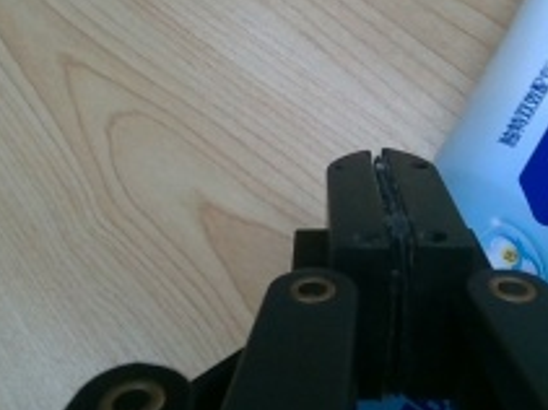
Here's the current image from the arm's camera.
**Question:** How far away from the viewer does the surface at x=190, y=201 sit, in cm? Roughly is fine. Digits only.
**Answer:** 16

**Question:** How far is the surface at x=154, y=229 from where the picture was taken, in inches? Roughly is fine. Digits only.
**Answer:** 6

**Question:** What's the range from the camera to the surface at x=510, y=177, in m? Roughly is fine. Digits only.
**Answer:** 0.12

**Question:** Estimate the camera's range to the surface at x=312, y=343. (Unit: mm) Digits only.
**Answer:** 62

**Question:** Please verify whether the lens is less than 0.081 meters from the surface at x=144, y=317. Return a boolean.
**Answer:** false

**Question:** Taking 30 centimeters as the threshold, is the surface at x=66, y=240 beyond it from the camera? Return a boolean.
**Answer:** false

